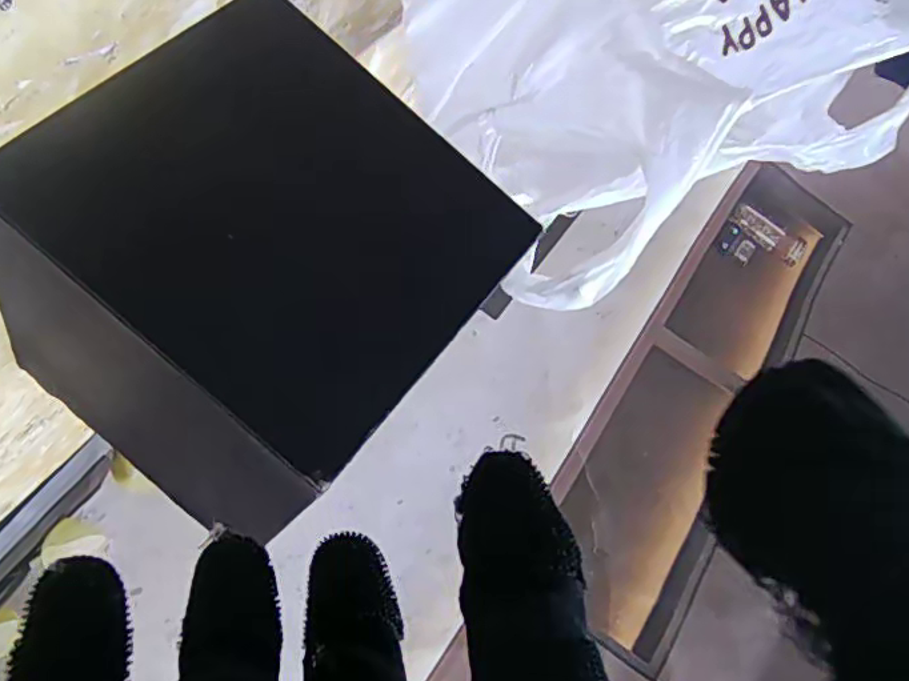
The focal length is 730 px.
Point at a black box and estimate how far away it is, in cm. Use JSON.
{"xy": [251, 241], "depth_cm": 23.8}
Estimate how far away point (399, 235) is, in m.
0.259
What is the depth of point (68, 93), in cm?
23.3
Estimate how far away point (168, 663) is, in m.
0.540
